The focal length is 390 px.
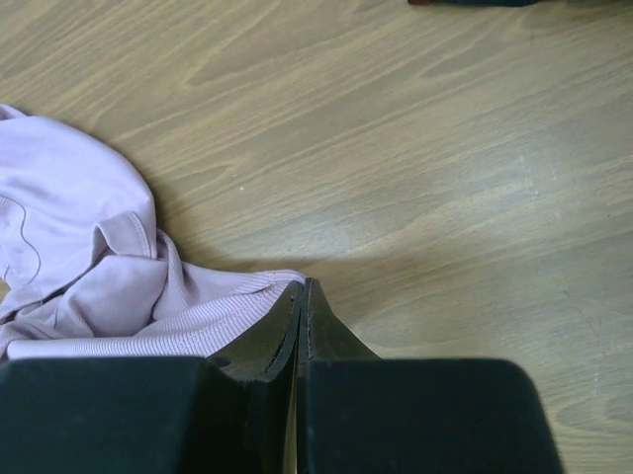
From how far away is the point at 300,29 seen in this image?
0.263 meters

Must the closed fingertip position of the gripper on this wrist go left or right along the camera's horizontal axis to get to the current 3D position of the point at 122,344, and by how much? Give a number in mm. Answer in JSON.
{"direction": "left", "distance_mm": 107}

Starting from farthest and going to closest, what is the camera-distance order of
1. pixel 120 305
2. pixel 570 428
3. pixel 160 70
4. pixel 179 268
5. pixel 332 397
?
1. pixel 160 70
2. pixel 179 268
3. pixel 120 305
4. pixel 570 428
5. pixel 332 397

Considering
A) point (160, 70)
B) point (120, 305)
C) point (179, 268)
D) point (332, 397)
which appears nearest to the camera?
point (332, 397)

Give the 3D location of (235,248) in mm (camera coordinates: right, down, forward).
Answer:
(-59, 6, 279)

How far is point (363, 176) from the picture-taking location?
0.249 m

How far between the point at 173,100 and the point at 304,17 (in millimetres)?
115

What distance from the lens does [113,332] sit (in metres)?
0.255

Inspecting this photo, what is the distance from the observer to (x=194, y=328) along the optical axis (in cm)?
22.5

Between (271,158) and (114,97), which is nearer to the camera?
(271,158)

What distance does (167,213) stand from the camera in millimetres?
298

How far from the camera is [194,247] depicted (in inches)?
11.44

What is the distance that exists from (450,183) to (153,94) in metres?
0.233

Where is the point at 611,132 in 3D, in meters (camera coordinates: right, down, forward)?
(0.156, -0.057, 0.205)

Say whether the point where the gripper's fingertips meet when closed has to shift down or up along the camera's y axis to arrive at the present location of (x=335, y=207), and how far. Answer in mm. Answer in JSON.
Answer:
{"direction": "up", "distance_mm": 40}

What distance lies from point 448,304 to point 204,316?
0.144m

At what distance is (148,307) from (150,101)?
6.28 inches

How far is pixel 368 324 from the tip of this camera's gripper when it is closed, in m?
0.111

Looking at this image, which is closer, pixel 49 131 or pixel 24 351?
pixel 24 351

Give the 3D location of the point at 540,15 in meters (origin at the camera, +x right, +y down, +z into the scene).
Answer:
(0.124, -0.126, 0.216)

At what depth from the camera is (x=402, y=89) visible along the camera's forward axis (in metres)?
0.241

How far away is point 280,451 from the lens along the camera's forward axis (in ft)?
0.229

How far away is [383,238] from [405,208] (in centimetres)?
2.3

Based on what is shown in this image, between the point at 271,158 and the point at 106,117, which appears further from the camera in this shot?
the point at 106,117

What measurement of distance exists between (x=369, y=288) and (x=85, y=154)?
244 millimetres

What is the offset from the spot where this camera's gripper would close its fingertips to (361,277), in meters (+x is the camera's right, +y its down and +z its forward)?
(0.033, 0.005, 0.100)

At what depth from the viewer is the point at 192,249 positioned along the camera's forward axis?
29.1 cm
